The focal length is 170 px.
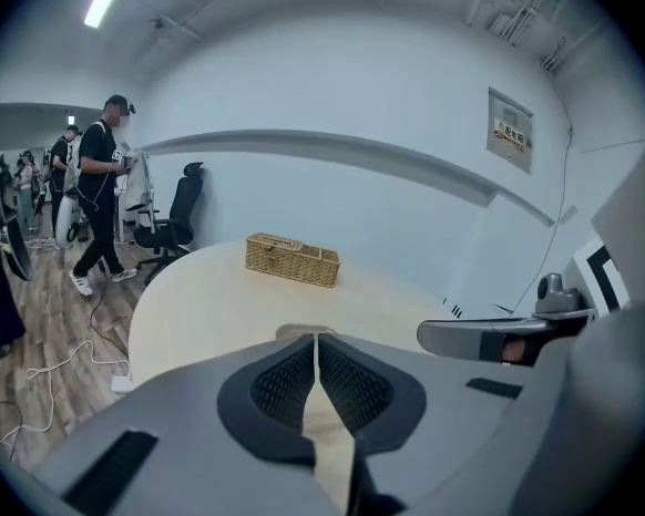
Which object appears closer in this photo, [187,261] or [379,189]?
[187,261]

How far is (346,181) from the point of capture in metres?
1.168

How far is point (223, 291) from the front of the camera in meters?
0.364

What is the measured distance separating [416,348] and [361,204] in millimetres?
1045

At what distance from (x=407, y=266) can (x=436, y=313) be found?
0.765 meters

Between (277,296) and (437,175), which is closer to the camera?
(277,296)

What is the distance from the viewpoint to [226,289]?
375mm

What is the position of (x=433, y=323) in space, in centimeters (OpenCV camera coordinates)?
(10.7, 6.3, 13.9)

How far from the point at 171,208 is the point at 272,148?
1.248 meters

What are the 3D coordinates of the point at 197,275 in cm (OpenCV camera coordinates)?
(-34.0, 4.8, 38.7)

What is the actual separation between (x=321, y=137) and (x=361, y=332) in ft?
4.161

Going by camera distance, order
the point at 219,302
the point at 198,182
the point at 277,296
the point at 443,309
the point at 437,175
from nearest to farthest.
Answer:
the point at 219,302 < the point at 277,296 < the point at 443,309 < the point at 437,175 < the point at 198,182

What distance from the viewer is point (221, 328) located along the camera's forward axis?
0.266 meters

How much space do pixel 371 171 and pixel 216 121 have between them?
1.474 meters

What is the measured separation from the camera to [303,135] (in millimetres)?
1087

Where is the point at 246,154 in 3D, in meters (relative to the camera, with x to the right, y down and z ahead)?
(-0.672, -0.936, 1.266)

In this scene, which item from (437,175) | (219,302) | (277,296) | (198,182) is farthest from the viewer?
(198,182)

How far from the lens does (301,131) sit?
101.3cm

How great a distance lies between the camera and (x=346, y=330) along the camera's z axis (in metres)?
0.360

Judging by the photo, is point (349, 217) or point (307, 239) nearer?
point (349, 217)

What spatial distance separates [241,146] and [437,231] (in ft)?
5.903

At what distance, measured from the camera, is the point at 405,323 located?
1.406ft

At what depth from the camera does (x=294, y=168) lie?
1221 mm
